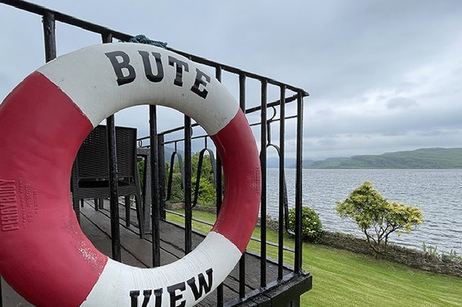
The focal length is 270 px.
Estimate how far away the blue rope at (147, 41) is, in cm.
90.3
